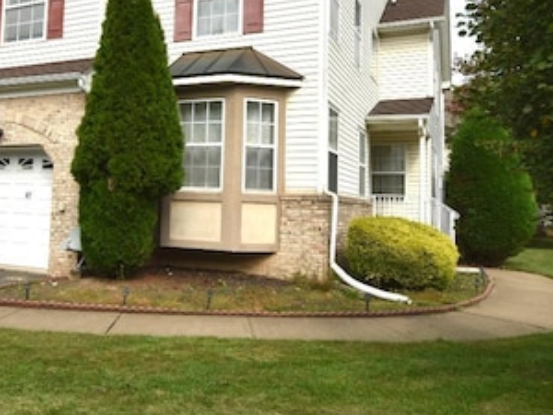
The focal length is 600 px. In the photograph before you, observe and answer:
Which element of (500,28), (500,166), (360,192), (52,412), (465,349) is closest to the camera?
(52,412)

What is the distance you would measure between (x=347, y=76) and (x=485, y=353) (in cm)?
724

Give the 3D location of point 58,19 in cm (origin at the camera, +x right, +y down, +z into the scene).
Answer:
(-464, -401, 1184)

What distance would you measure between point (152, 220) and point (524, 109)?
20.8ft

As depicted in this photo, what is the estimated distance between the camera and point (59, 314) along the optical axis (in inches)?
298

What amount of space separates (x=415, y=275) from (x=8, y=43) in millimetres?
9612

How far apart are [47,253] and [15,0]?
5869 millimetres

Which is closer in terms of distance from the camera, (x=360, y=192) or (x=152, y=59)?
(x=152, y=59)

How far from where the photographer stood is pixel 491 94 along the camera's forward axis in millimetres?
5614

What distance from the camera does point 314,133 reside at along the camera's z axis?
434 inches

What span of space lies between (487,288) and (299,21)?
5985 millimetres

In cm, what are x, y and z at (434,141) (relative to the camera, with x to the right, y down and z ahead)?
(400, -179, 1635)

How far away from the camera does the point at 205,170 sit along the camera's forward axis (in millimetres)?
10797

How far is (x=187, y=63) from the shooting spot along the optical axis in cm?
1114

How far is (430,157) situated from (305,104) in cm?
589

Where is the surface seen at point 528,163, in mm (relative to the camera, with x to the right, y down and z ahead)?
(1916, -371, 5039)

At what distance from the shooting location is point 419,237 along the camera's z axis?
11072 mm

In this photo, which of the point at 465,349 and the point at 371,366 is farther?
the point at 465,349

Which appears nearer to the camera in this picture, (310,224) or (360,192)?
(310,224)

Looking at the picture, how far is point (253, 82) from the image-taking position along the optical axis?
1039 centimetres

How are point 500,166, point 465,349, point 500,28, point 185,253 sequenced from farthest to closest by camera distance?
1. point 500,166
2. point 185,253
3. point 465,349
4. point 500,28

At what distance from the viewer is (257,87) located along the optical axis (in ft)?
35.1

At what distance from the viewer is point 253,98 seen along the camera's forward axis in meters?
10.7
